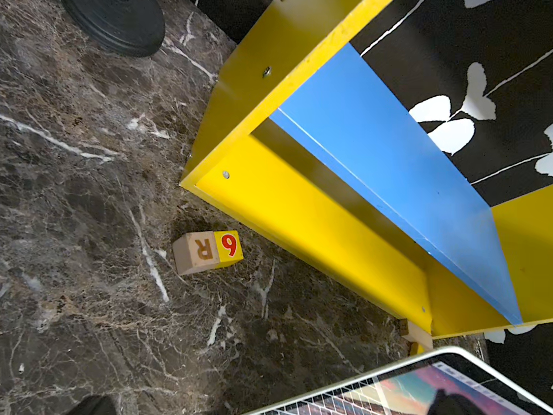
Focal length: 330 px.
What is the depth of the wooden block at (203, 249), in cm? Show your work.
Real size ≈ 6.4 cm
Edges: (174, 256), (240, 242)
Size in the image = sqrt((240 - 174)^2 + (256 - 242)^2) = 67 px
Distance = focal length * real size / size in the image = 330 * 6.4 / 67 = 31.5 cm
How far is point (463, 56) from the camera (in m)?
0.509
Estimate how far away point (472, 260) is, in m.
0.437
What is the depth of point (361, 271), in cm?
49.3
